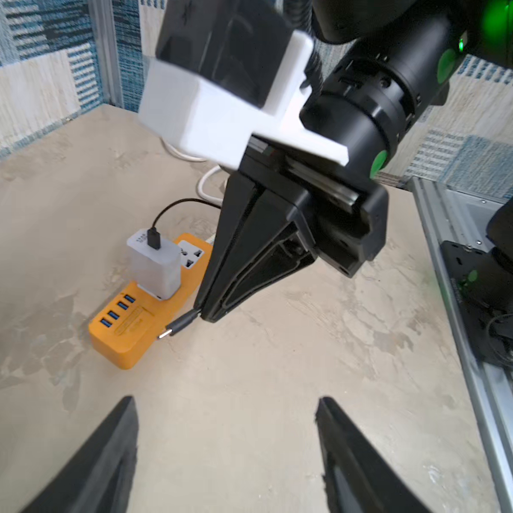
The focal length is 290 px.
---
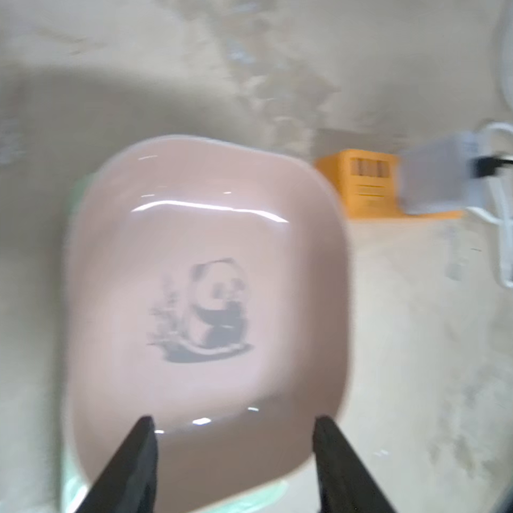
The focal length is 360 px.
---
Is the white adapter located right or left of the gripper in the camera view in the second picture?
right

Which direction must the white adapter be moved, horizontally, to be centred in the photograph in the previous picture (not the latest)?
right

